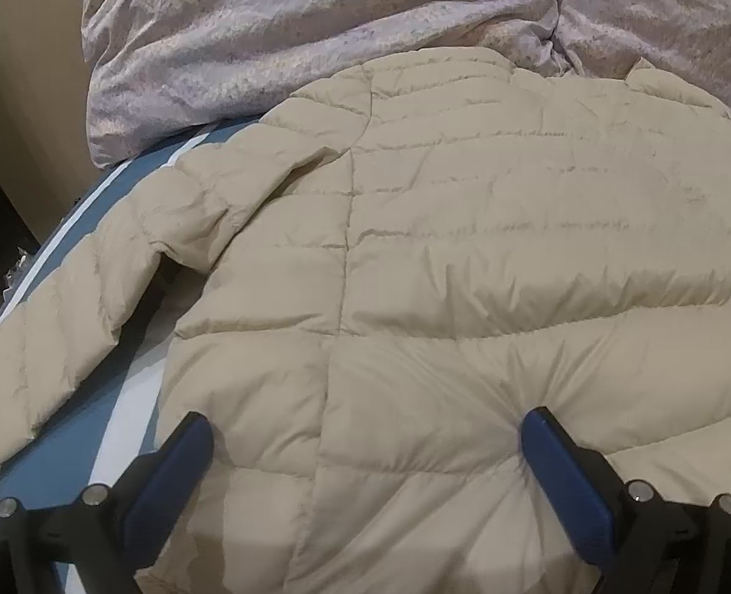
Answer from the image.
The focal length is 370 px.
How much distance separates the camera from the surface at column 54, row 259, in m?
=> 0.279 m
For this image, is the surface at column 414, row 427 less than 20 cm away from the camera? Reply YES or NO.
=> YES
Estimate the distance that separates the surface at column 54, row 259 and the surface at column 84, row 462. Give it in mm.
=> 260 mm
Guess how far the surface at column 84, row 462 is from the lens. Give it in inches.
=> 5.2 in
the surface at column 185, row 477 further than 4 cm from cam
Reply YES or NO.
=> YES
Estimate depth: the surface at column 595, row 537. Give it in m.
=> 0.056 m
